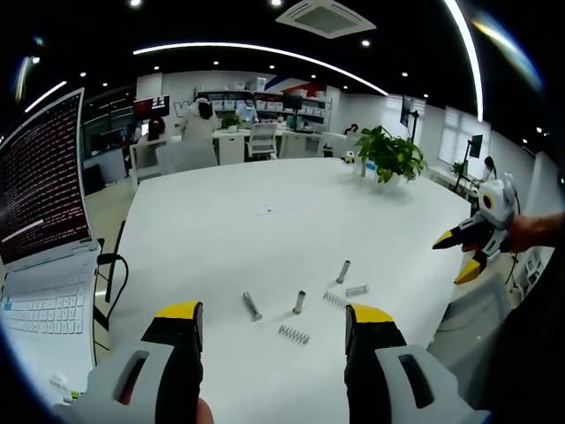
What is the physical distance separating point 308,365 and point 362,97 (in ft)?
24.833

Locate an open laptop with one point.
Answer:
[44,222]

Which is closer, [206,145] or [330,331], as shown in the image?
[330,331]

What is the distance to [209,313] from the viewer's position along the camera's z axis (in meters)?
0.286

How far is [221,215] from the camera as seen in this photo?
0.570 meters

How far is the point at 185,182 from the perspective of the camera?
80.4cm

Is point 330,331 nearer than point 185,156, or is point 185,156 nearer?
point 330,331

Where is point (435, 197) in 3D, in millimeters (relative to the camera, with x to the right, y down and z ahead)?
(1097, -159, 952)

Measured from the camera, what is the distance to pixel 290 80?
4.968 metres

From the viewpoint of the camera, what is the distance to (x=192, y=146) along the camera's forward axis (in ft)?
3.666

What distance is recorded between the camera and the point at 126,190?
2795 mm

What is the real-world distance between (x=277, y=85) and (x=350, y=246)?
6.318 meters

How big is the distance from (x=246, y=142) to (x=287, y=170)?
7.177 feet

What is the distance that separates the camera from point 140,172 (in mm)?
1565

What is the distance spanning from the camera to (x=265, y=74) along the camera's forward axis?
15.159ft

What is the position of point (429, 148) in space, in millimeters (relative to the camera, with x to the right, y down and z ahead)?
(4223, -1994, 3651)

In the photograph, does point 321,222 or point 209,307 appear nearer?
point 209,307

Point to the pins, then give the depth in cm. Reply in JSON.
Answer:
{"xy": [299, 303], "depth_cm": 28.5}

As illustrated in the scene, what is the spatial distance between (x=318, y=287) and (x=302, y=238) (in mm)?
164
